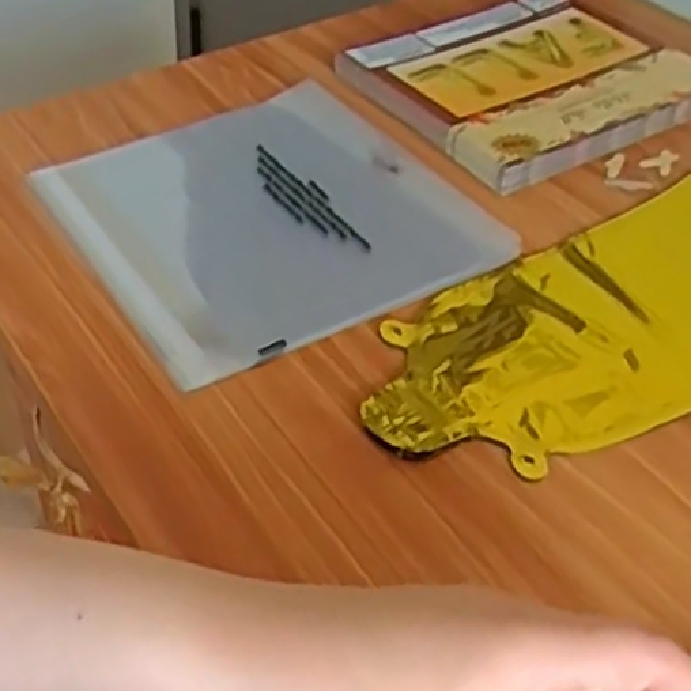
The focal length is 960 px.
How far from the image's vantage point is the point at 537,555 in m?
0.382

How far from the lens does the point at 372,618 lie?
27.5 cm

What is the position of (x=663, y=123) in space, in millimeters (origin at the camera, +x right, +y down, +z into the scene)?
(193, -136, 600)

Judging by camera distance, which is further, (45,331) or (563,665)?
(45,331)

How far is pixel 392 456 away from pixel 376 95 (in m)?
0.286

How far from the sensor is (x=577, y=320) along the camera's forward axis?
18.91 inches

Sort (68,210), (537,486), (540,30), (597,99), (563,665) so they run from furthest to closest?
(540,30) > (597,99) > (68,210) > (537,486) > (563,665)

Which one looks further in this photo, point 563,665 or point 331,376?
point 331,376

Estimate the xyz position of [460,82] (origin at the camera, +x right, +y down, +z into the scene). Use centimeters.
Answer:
(7.2, -16.7, 61.2)

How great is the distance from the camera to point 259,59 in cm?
64.1

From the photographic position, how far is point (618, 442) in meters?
0.422

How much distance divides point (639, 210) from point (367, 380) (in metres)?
0.209

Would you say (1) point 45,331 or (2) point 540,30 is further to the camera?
(2) point 540,30

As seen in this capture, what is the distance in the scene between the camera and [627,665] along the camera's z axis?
274 mm

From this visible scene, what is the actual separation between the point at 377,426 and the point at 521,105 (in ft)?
0.873

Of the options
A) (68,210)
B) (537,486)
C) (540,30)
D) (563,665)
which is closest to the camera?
(563,665)

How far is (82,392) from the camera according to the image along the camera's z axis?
0.417m

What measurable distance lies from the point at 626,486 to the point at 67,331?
0.255 metres

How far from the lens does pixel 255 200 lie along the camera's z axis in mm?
536

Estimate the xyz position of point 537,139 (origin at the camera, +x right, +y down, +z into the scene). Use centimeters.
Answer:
(11.0, -11.9, 55.9)

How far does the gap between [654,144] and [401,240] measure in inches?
7.51

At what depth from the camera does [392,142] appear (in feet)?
1.852

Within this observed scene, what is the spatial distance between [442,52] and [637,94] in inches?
4.93
